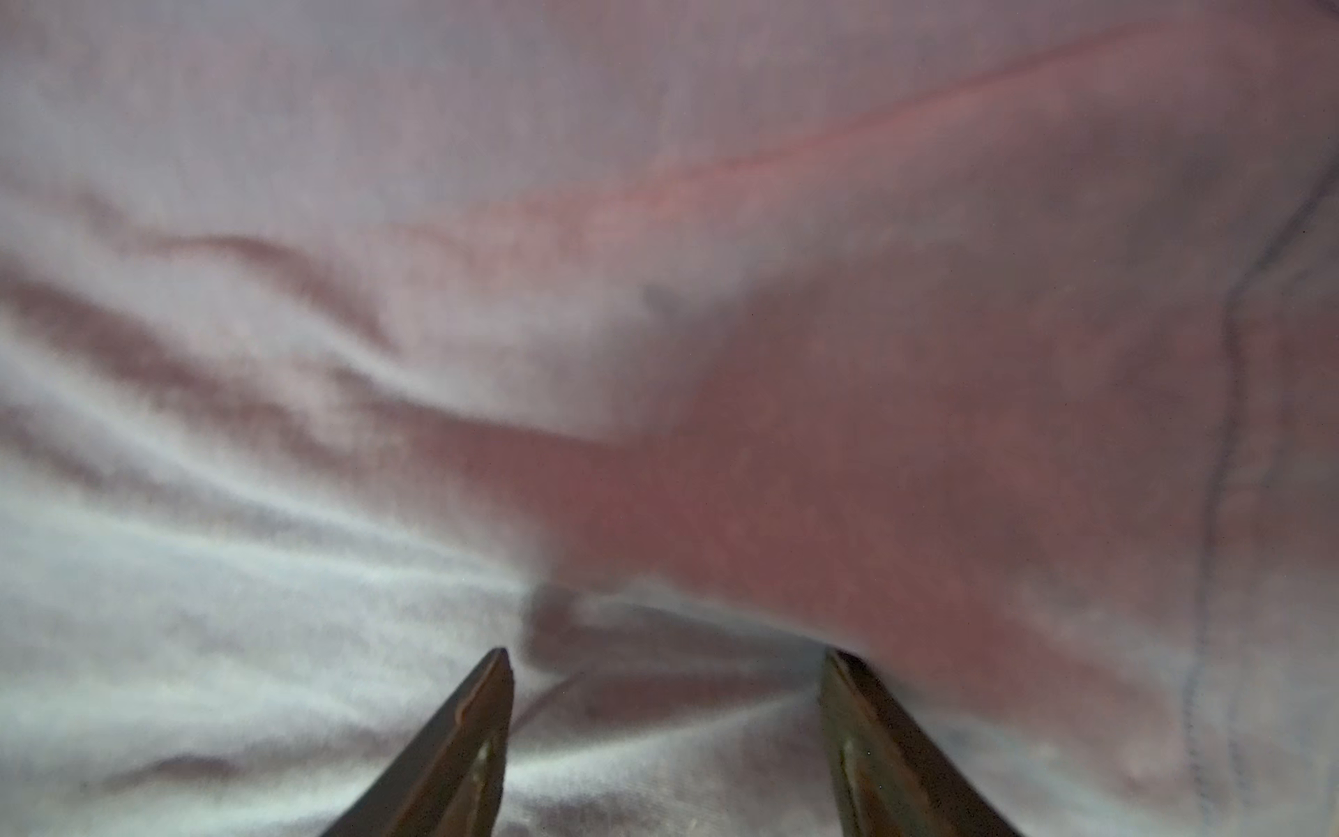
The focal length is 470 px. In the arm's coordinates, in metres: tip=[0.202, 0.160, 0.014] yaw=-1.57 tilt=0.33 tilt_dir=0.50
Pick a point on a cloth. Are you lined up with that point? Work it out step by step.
Cloth: at (657, 344)
Going straight down, the gripper lands at: (659, 659)
Error right in the picture ≈ 0.000 m
Error up in the picture ≈ 0.061 m
Picture right, in the arm's axes = (cos(yaw), sin(yaw)) = (cos(-1.57), sin(-1.57)) = (0.001, -1.000)
Picture up, in the arm's axes = (-sin(yaw), cos(yaw)) = (1.000, 0.001)
Move = error right × picture right + error up × picture up = 0.000 × (0.001, -1.000) + 0.061 × (1.000, 0.001) = (0.061, 0.000) m
Goal = tip + move = (0.202, 0.160) + (0.061, 0.000) = (0.263, 0.160) m
Length of the move = √(0.061² + 0.000²) = 0.061 m
Lined up (within 0.02 m)? 0.061 ≥ 0.02, so no
